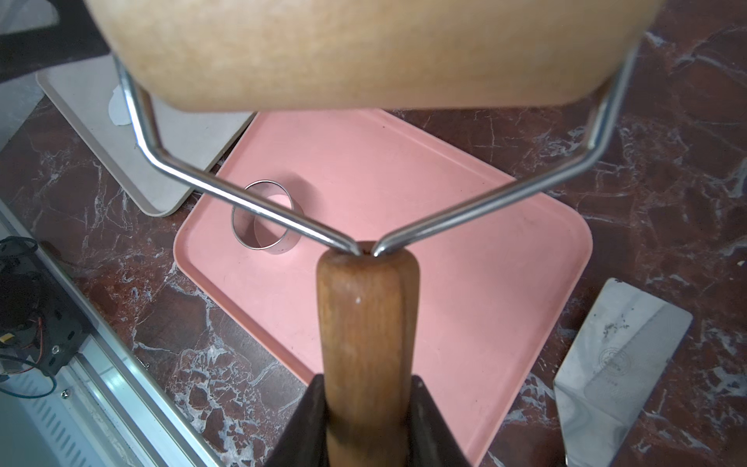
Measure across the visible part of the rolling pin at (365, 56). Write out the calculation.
Physical size ≈ 8.8 cm
Endpoints: (118, 56), (624, 56)
Size in the image = 624 - 118 = 506 px
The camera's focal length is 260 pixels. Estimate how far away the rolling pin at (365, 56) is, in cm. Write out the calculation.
Depth = focal length × physical size / size in the image = 260 × 8.8 / 506 = 4.5 cm
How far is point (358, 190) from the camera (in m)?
0.29
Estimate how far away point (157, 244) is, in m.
0.33
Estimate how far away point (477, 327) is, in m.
0.25
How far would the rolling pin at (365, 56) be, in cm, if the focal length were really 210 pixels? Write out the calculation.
Depth = focal length × physical size / size in the image = 210 × 8.8 / 506 = 3.7 cm
